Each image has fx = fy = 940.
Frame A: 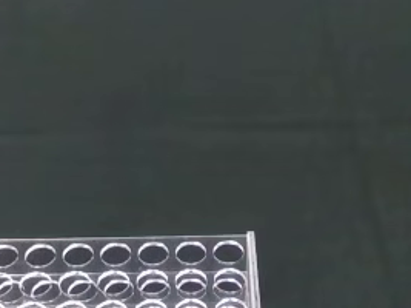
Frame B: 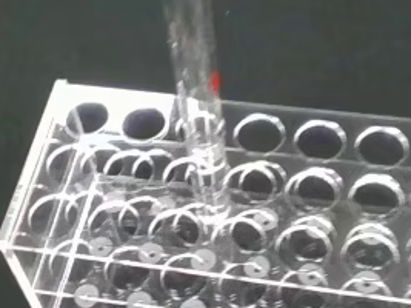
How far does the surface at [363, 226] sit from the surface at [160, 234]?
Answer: 9.0 centimetres.
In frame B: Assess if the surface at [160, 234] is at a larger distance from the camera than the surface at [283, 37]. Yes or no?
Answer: No.
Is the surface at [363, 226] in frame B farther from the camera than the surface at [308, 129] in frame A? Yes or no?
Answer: No.
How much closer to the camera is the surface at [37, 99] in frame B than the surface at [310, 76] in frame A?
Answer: 38.9 centimetres.
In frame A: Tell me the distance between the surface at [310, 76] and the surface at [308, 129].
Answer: 8.2 centimetres.
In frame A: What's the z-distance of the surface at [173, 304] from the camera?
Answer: 59.5 centimetres.
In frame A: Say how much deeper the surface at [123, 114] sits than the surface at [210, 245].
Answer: 21.7 centimetres.
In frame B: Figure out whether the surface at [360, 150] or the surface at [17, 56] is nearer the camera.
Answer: The surface at [360, 150].
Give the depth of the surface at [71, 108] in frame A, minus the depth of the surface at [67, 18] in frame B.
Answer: 31.5 centimetres.
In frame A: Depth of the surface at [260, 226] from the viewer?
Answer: 71.9 centimetres.
